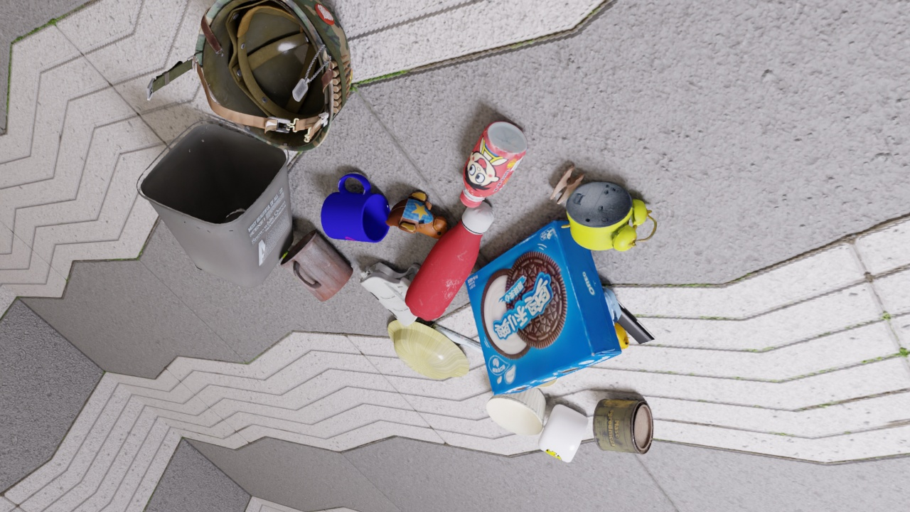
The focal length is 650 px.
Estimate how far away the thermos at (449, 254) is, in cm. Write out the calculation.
Edge pixels: (489, 202), (414, 316)
Physical span across the view ~ 21.4 cm
Span in the image = sqrt((489 - 414)**2 + (316 - 202)**2) = 136 px
Depth = focal length * physical span / span in the image = 650 * 21.4 / 136 = 102.3 cm
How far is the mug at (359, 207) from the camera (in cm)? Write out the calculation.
Edge pixels: (356, 172), (356, 241)
Physical span across the view ~ 11.2 cm
Span in the image = 241 - 172 = 69 px
Depth = focal length * physical span / span in the image = 650 * 11.2 / 69 = 105.5 cm
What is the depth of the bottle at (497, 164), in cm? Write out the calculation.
Edge pixels: (515, 125), (467, 207)
Physical span across the view ~ 12.9 cm
Span in the image = sqrt((515 - 467)**2 + (207 - 125)**2) = 95 px
Depth = focal length * physical span / span in the image = 650 * 12.9 / 95 = 88.3 cm
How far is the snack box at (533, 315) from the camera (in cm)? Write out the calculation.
Edge pixels: (524, 239), (565, 375)
Physical span across the view ~ 20.9 cm
Span in the image = sqrt((565 - 524)**2 + (375 - 239)**2) = 142 px
Depth = focal length * physical span / span in the image = 650 * 20.9 / 142 = 95.7 cm
